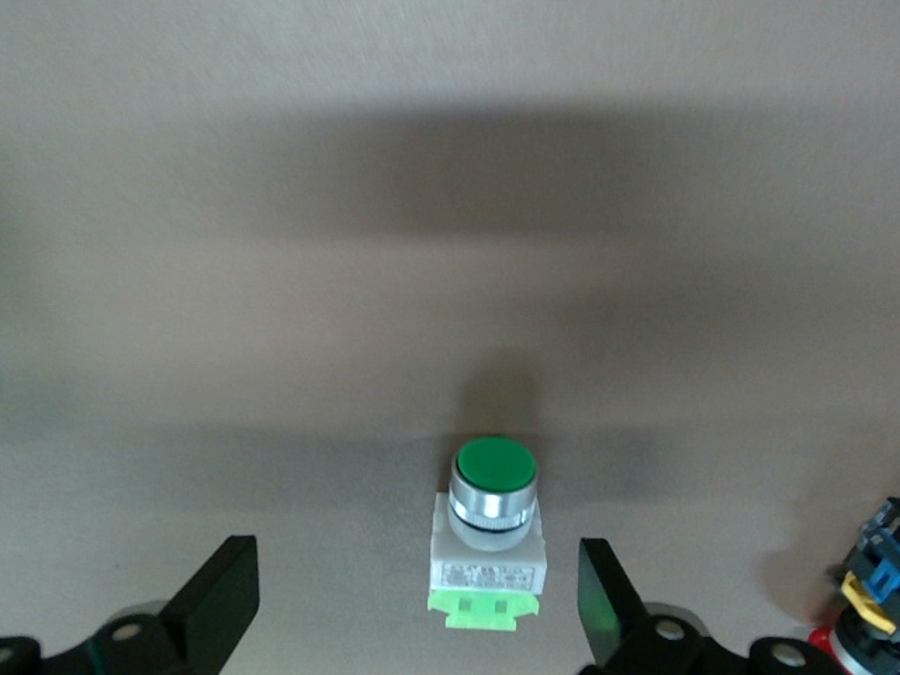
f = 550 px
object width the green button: 24 millimetres
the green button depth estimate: 168 millimetres
